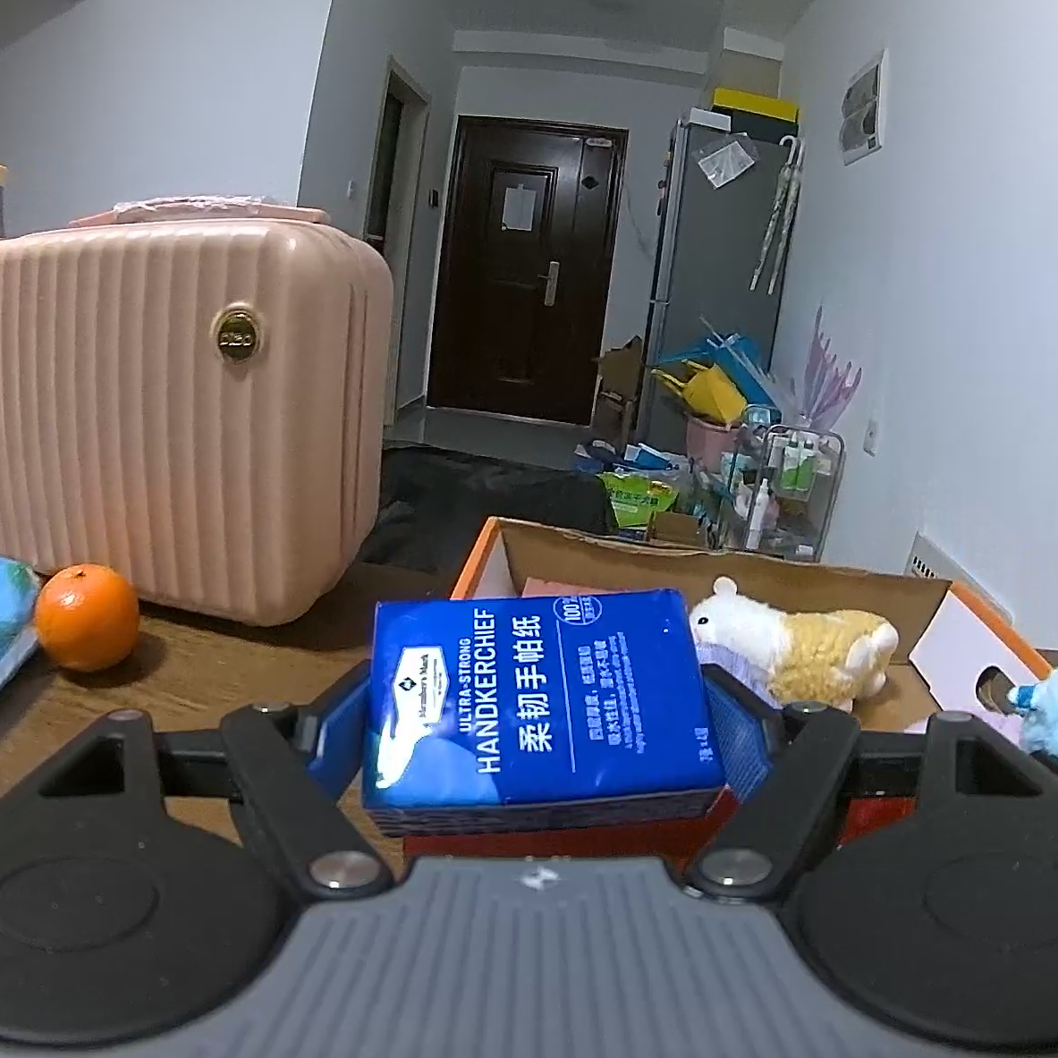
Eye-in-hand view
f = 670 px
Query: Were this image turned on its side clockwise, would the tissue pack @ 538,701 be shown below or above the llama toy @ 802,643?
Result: above
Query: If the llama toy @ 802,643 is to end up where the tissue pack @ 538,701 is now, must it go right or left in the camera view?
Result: left
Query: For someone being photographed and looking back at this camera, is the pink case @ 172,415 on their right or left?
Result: right
